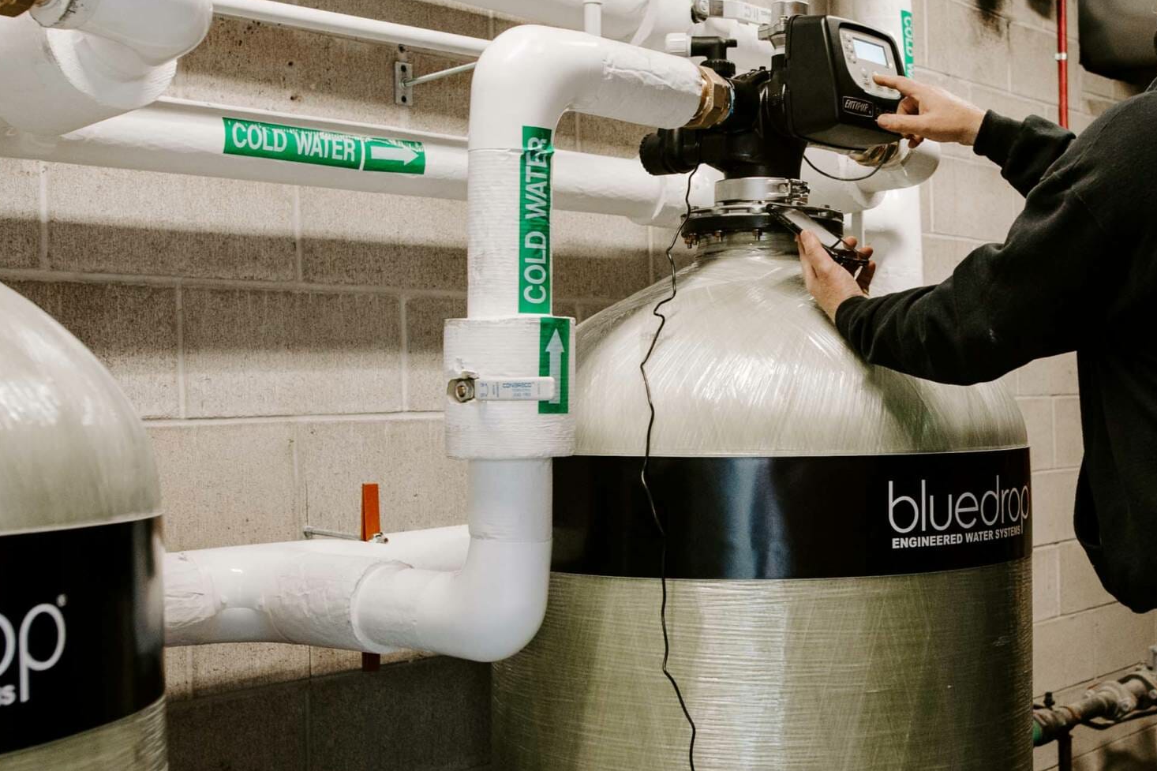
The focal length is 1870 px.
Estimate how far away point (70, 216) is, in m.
2.24
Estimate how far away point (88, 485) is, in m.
1.50
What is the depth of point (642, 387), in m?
2.18
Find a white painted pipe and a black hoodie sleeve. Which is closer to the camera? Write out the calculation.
White painted pipe: pixel (335, 159), depth ~ 228.2 cm
Black hoodie sleeve: pixel (1001, 289), depth ~ 205.4 cm
Comparison: 205.4 < 228.2
Answer: black hoodie sleeve
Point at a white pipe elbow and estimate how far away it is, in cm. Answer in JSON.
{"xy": [73, 46], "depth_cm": 189.2}
